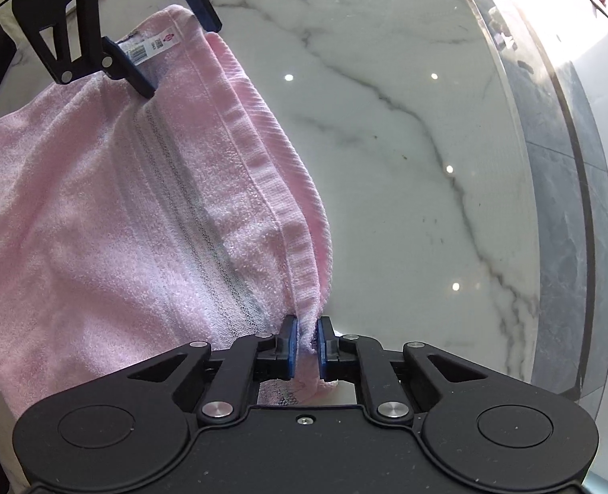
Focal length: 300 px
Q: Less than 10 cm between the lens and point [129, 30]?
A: no
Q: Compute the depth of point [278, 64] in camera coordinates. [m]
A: 0.186 m
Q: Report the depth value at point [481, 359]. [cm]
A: 17.2 cm
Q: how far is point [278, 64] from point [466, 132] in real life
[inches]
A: 5.7 in
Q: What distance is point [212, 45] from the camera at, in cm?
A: 16.7 cm
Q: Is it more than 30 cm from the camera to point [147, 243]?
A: no
